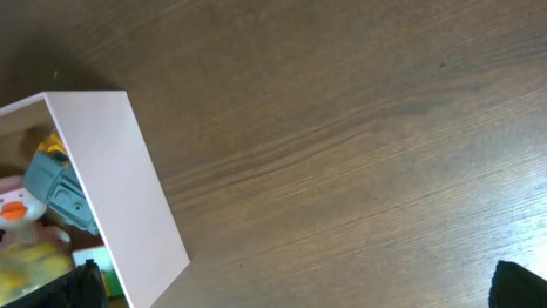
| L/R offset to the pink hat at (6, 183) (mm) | 276 left |
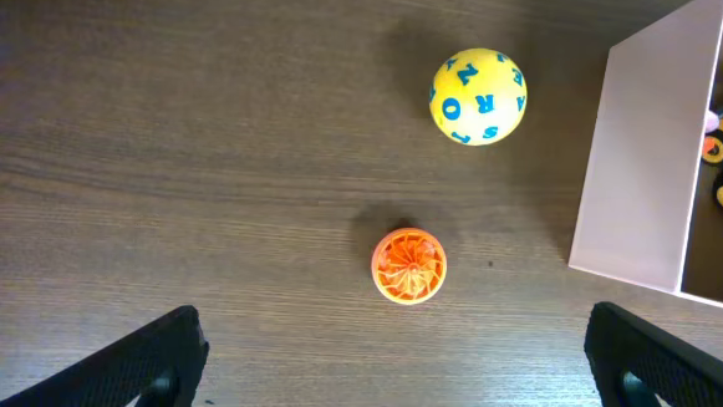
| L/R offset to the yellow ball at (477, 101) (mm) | 49 right |
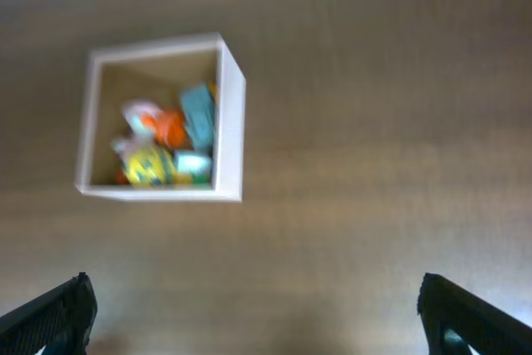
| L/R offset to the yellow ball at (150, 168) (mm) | 127 left |
